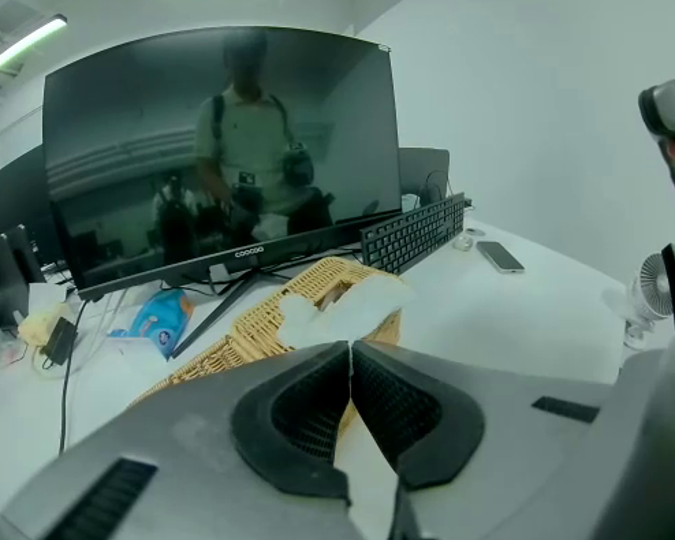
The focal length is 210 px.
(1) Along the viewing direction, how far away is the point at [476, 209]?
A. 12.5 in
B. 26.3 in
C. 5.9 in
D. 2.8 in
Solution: B
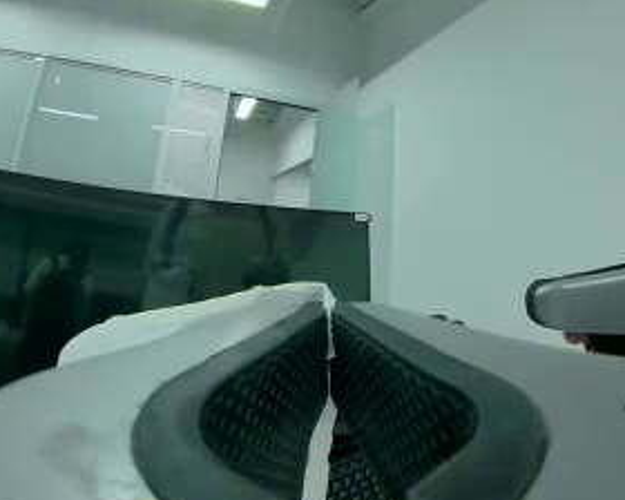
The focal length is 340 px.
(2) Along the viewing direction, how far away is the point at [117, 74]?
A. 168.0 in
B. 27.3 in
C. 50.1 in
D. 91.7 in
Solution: D
